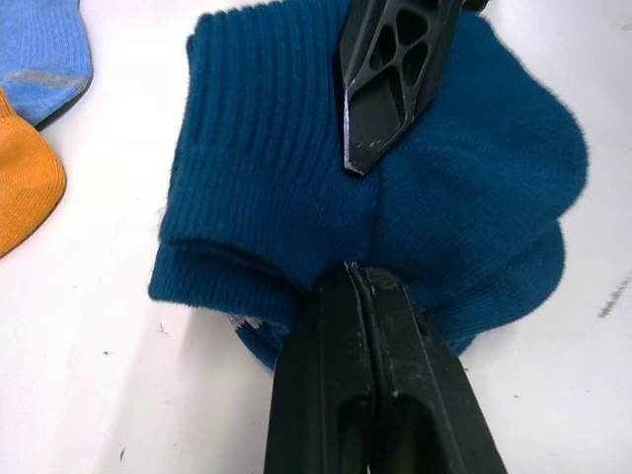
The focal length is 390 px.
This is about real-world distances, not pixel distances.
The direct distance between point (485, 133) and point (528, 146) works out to 1 cm.
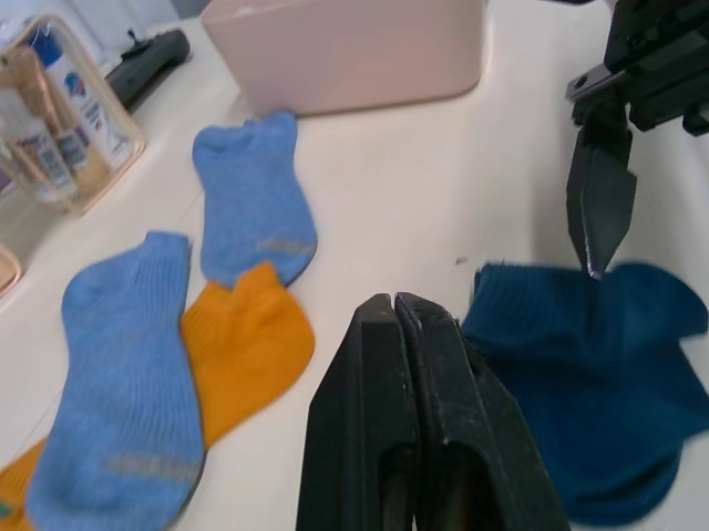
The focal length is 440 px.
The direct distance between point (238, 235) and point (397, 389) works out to 26 cm.
